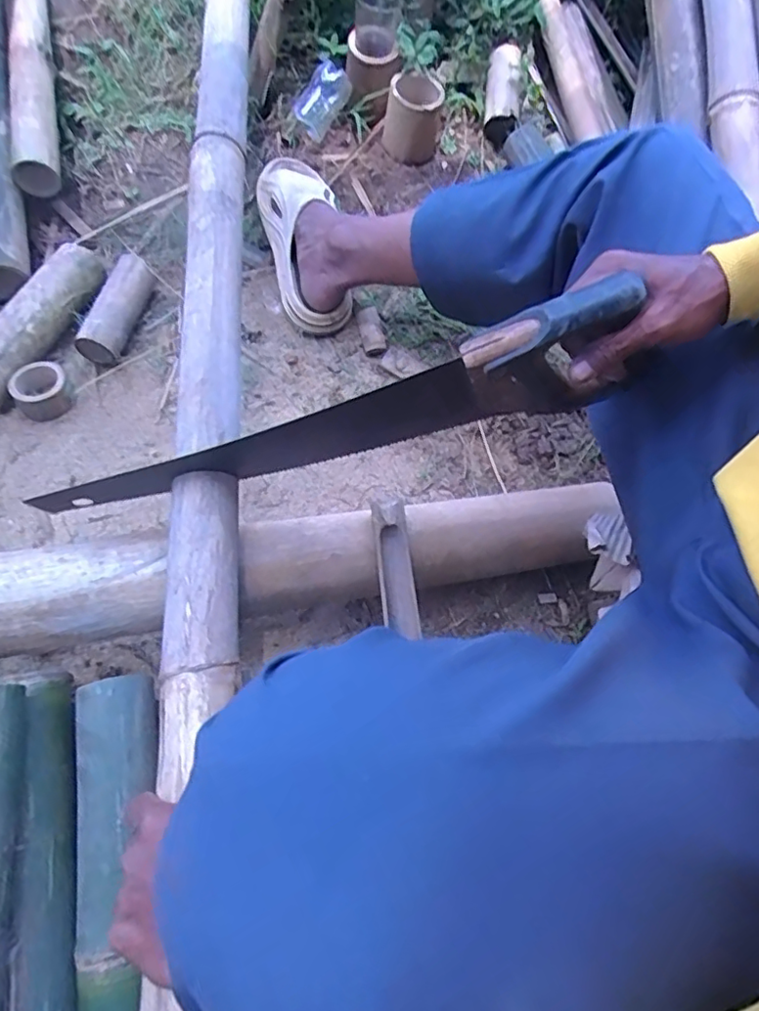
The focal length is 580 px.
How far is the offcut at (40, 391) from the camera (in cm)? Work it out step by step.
Edges: (27, 364), (54, 419)
True span ≈ 7.6 cm
Span in pixels = √((54 - 27)² + (419 - 364)²) = 61 px
Distance = focal length × true span / span in pixels = 580 × 7.6 / 61 = 72.3 cm
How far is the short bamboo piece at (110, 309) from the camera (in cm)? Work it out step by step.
Edges: (144, 261), (88, 360)
True span ≈ 15.0 cm
Span in pixels = √((144 - 88)² + (360 - 261)²) = 114 px
Distance = focal length × true span / span in pixels = 580 × 15.0 / 114 = 76.3 cm
